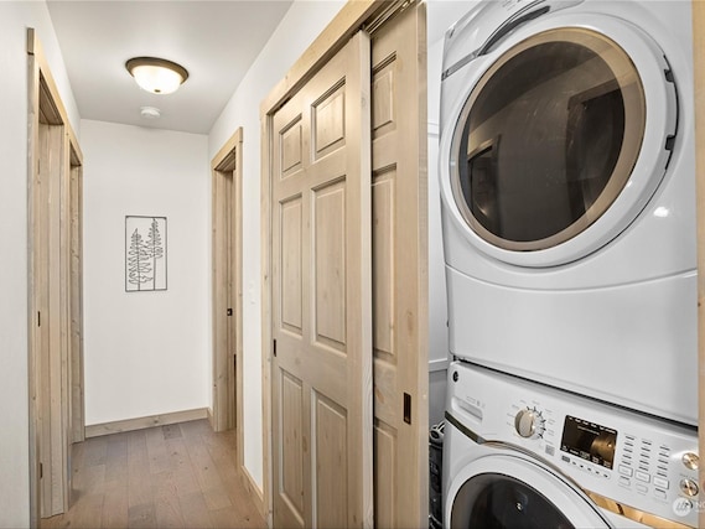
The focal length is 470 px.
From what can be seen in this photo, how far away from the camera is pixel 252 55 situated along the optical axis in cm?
259

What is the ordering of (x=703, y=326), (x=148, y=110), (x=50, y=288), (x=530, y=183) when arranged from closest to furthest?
1. (x=703, y=326)
2. (x=530, y=183)
3. (x=50, y=288)
4. (x=148, y=110)

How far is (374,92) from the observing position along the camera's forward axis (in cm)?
144

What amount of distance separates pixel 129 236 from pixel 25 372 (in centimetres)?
243

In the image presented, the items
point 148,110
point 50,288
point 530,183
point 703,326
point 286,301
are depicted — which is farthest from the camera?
point 148,110

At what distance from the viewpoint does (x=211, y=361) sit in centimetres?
402

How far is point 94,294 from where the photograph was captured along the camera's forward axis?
12.5 ft

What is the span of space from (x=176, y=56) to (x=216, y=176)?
1297 mm

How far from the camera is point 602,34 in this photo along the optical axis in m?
0.71

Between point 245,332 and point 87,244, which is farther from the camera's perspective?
point 87,244

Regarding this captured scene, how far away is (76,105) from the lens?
338cm

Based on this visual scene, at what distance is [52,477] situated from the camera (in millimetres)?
2590

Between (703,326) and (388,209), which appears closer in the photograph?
(703,326)

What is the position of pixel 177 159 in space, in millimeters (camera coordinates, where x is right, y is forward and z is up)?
(-1499, 4057, 906)

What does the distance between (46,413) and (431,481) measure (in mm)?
2293

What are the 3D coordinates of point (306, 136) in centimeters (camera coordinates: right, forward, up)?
(-18, 187, 51)

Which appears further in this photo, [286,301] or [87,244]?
[87,244]

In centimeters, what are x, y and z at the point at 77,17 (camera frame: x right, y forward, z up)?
(-128, 222, 115)

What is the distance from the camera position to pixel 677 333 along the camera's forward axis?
62 cm

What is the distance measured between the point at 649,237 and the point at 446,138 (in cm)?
54

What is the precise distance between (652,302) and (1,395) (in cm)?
165

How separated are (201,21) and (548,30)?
1.92 meters

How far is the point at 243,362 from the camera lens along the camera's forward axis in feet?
9.69
